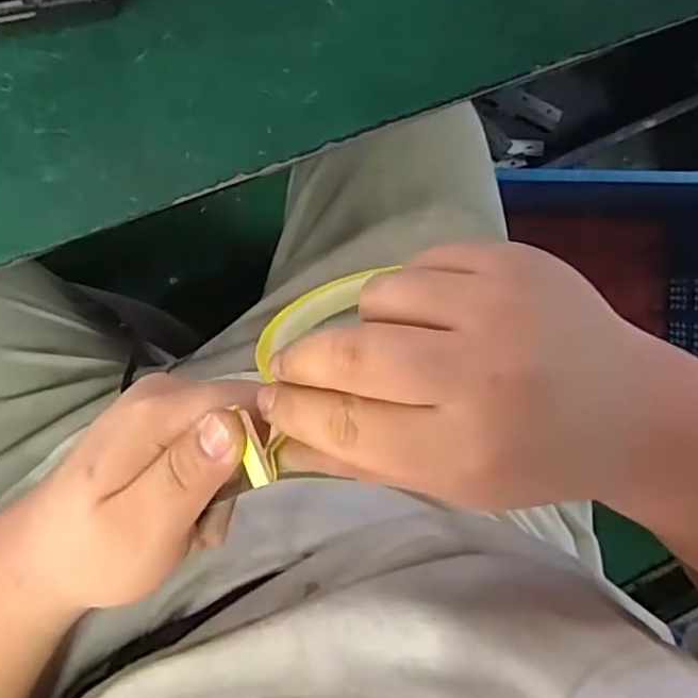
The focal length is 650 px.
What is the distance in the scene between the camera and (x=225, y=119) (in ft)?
1.11

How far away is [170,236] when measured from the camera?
1061 mm

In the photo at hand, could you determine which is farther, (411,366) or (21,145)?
(21,145)

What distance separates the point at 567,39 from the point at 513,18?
3.4 cm

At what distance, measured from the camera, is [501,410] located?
0.19 m

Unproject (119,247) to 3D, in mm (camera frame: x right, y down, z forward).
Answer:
(-379, -169, 1030)

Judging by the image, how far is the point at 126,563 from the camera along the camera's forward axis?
222 mm

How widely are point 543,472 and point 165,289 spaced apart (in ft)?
3.19

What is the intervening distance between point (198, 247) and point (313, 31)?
78.9 cm

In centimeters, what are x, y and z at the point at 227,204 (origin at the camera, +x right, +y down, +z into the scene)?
(-21.1, -24.9, 108.2)

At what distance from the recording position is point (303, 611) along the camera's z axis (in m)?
0.28

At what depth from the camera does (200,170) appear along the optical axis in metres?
0.34

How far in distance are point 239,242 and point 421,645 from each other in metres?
0.93

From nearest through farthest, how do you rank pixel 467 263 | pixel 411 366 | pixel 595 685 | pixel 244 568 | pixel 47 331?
pixel 411 366 < pixel 467 263 < pixel 595 685 < pixel 244 568 < pixel 47 331

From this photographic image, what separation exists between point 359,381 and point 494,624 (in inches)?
5.29

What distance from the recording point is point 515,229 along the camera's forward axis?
1.35 metres

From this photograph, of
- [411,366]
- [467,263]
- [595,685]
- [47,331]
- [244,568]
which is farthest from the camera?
[47,331]

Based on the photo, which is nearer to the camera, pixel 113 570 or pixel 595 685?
pixel 113 570

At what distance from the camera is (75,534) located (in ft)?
0.76

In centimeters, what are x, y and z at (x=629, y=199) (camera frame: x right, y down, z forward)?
(49.0, -26.8, 117.6)

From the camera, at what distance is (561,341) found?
0.20 metres

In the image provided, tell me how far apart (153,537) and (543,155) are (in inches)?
43.25

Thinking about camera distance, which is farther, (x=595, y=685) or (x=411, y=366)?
(x=595, y=685)
